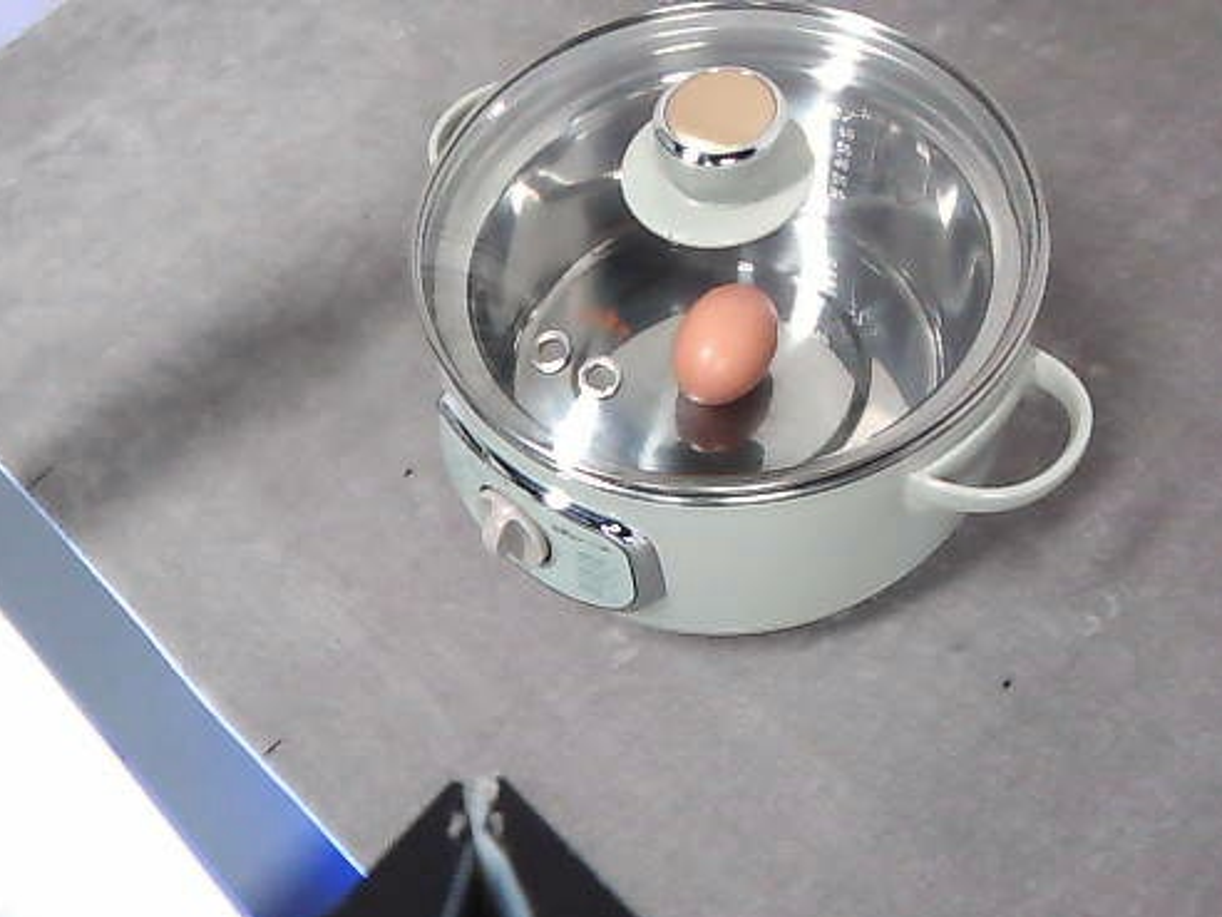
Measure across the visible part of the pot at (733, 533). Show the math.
True size ≈ 22.8 cm
Edges: (443, 382), (1050, 238)
Apparent size = √((1050 - 443)² + (382 - 238)²) = 624 px
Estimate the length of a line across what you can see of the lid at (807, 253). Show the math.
True size ≈ 24.1 cm
Edges: (415, 244), (1044, 260)
Apparent size = √((1044 - 415)² + (260 - 244)²) = 629 px
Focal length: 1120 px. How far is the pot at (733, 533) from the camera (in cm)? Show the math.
Depth = focal length · true size / apparent size = 1120 · 22.8 / 624 = 40.9 cm
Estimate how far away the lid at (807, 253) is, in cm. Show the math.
Depth = focal length · true size / apparent size = 1120 · 24.1 / 629 = 42.9 cm
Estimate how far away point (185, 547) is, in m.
0.586
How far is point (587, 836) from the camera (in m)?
0.487
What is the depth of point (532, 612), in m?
0.538
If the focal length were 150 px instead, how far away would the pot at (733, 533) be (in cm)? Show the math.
Depth = focal length · true size / apparent size = 150 · 22.8 / 624 = 5.5 cm
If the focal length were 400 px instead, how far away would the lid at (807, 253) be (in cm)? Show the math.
Depth = focal length · true size / apparent size = 400 · 24.1 / 629 = 15.3 cm
